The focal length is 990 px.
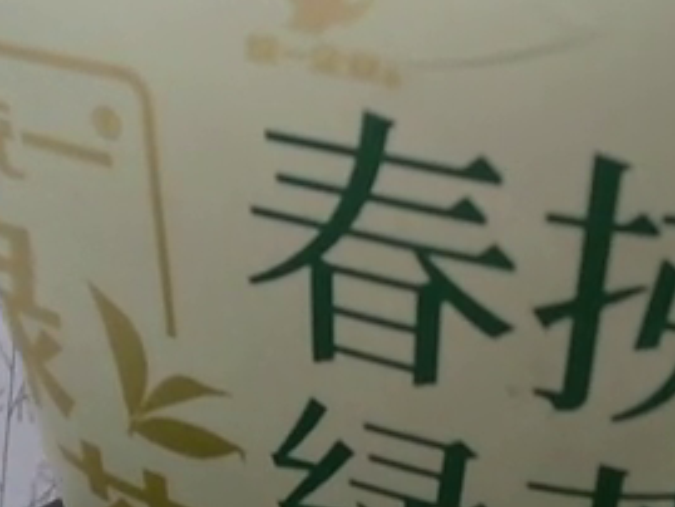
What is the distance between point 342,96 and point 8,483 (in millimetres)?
320

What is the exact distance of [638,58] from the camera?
0.043 metres

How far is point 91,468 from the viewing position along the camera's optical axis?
0.066 m

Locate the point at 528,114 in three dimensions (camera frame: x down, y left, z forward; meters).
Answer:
(-0.006, -0.009, 0.044)

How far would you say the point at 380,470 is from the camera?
0.055 metres

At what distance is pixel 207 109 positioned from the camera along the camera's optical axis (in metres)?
0.049

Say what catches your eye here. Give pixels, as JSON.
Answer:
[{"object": "clear bottle", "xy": [450, 337]}]

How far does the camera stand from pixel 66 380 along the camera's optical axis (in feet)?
0.205

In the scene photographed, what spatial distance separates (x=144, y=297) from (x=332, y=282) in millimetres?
12

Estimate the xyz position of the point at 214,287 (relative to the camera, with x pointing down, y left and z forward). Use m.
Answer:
(0.002, 0.007, 0.053)

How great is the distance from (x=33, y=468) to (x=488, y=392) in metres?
0.309

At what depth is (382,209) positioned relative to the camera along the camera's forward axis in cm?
4.8

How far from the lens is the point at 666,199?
0.149 ft

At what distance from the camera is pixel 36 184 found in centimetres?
5.6
